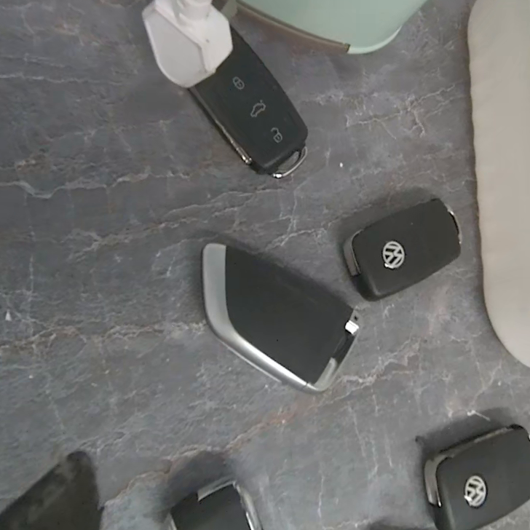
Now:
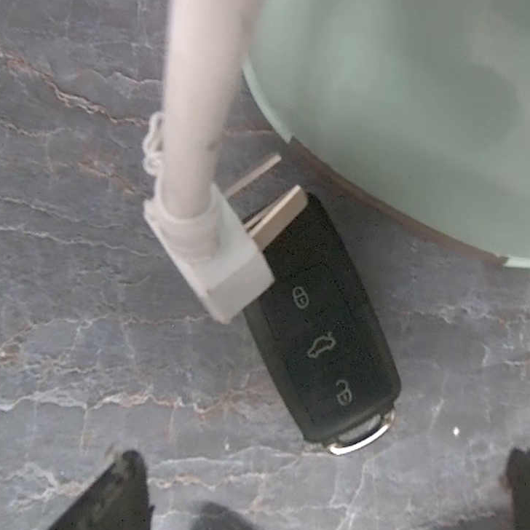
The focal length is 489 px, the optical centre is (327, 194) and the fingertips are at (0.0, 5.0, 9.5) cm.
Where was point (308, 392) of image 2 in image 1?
[254, 138]
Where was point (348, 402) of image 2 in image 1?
[280, 141]
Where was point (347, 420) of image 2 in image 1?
[281, 154]
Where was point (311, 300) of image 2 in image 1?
[246, 84]
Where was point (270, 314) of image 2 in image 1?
[221, 93]
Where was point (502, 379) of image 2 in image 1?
[359, 132]
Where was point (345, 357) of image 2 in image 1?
[273, 115]
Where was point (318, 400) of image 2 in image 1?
[261, 142]
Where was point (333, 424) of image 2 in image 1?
[272, 157]
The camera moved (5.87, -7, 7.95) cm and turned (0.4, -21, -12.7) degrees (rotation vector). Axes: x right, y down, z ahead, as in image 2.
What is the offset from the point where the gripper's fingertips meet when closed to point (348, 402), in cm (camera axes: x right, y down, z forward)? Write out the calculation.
In image 1: (280, 141)
Lens distortion: small, but non-square pixels can throw off triangulation
Estimated depth ≈ 13.5 cm
Right of the camera ≈ 0.6 cm
Down from the camera ≈ 5.4 cm
From the fingertips = (right, down, depth) − fingertips = (0.6, 5.4, 13.5) − (0.0, 5.0, 9.5) = (0.6, 0.4, 4.0) cm
Would the fingertips close on that exact spot? no
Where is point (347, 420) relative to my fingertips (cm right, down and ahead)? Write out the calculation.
In image 1: (281, 154)
Lens distortion: small, but non-square pixels can throw off triangulation
Estimated depth ≈ 13.5 cm
Right of the camera ≈ 0.6 cm
Down from the camera ≈ 5.8 cm
From the fingertips = (right, down, depth) − fingertips = (0.6, 5.8, 13.5) − (0.0, 5.0, 9.5) = (0.6, 0.8, 4.0) cm
Would the fingertips close on that exact spot? no
